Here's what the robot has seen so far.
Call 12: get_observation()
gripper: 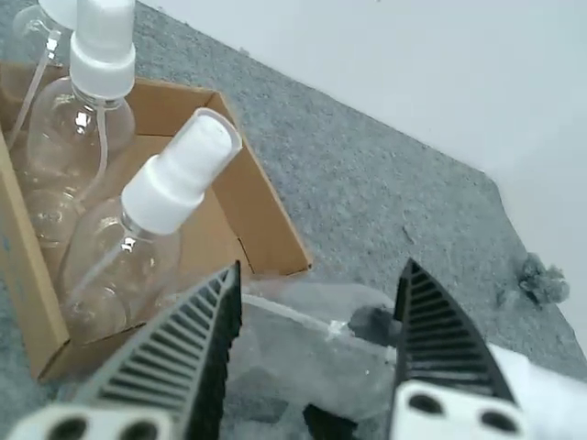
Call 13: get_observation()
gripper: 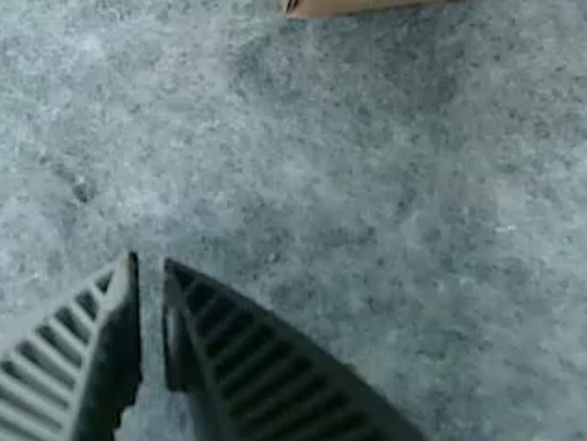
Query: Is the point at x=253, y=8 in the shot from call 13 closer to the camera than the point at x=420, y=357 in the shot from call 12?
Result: No
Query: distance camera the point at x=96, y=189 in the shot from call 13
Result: 16.1 centimeters
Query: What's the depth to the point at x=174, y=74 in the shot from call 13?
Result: 16.3 centimeters
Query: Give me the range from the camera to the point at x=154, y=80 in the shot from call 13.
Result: 16.3 centimeters
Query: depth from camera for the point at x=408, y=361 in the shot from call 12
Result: 8.7 centimeters
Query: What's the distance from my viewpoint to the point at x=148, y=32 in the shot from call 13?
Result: 16.3 centimeters
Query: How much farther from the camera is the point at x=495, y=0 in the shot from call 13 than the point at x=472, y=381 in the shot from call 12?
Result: 9.1 centimeters
